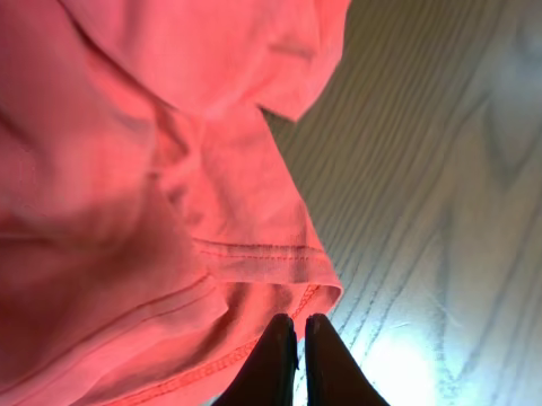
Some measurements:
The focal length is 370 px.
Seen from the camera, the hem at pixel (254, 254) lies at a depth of 17.6 centimetres.
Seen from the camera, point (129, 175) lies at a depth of 16.2 centimetres.
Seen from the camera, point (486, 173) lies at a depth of 22.7 centimetres.
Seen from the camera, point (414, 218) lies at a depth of 20.9 centimetres.
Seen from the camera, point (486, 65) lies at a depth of 24.1 centimetres.
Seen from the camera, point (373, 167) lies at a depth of 20.7 centimetres.
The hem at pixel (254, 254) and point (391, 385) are 10.4 centimetres apart.
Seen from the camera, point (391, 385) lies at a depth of 19.1 centimetres.
